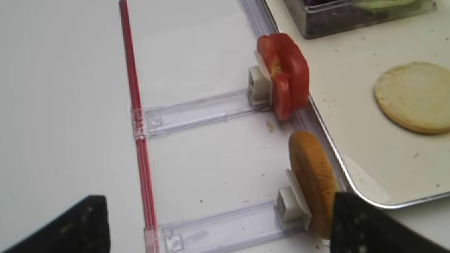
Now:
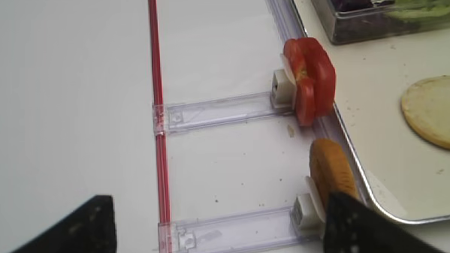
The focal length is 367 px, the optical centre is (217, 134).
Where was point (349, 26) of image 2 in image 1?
[319, 20]
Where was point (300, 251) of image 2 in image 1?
[287, 244]
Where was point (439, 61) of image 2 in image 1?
[408, 48]
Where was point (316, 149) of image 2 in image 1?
[294, 142]
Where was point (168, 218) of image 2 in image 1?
[154, 222]
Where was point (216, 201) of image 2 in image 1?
[201, 201]
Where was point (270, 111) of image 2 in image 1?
[249, 108]
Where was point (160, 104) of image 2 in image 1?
[138, 108]
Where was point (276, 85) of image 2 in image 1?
[252, 82]
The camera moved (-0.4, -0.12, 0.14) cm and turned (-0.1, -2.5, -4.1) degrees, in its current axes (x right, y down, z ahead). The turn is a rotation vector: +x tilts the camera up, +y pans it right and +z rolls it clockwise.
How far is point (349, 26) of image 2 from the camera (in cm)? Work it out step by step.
Match in image 1: (319, 20)
Lens distortion: small
With the camera's turn undone = (319, 20) rotated by (0.1, 2.5, 4.1) degrees = (345, 26)
Parallax in x = 345 − 349 = -4 px, too small to triangulate
Estimated depth ≈ 42.9 cm
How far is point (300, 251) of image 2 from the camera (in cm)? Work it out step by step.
Match in image 1: (287, 244)
Lens distortion: small
With the camera's turn undone = (287, 244) rotated by (0.1, 2.5, 4.1) degrees = (296, 250)
Parallax in x = 296 − 300 = -4 px, too small to triangulate
Estimated depth ≈ 32.0 cm
